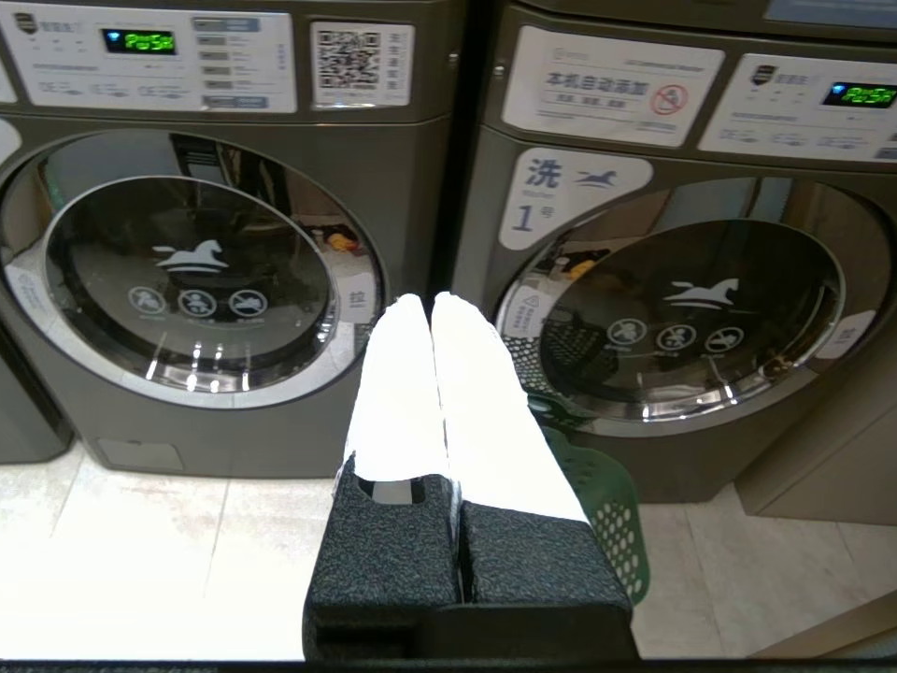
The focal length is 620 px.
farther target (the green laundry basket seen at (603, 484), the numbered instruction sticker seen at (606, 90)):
The green laundry basket.
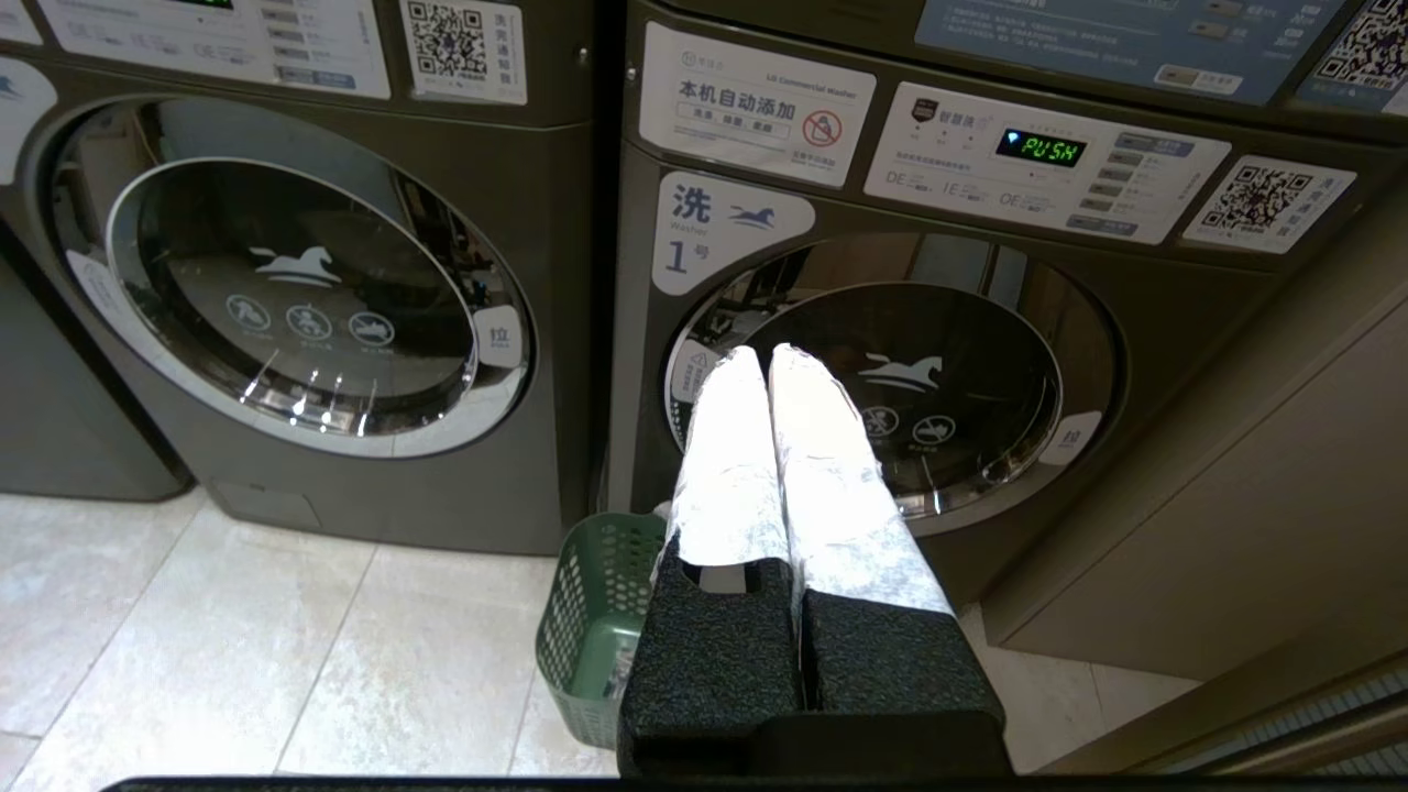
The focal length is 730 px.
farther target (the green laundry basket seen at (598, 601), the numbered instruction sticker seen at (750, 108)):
The green laundry basket.
